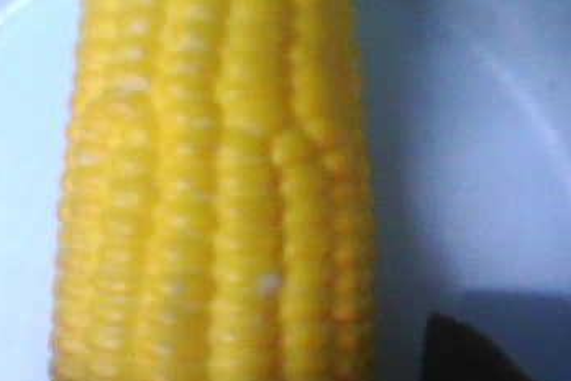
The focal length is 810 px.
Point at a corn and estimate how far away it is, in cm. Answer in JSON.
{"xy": [212, 368], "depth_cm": 9.8}
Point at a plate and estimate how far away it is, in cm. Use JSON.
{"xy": [540, 174], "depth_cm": 11.9}
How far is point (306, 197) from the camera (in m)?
0.100
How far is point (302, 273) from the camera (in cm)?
9.9
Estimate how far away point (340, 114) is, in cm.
10.4
